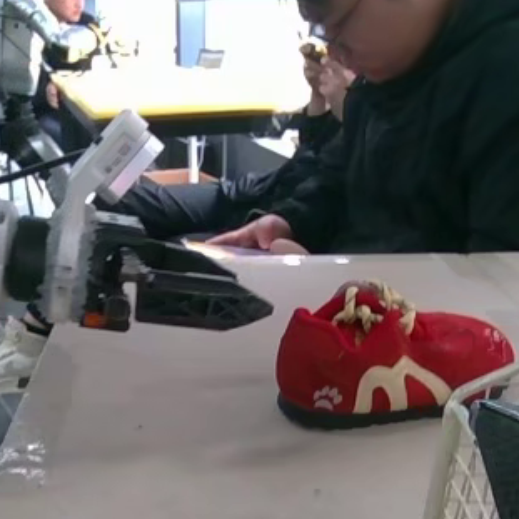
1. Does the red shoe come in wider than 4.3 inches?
Nope
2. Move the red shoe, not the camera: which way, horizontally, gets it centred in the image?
left
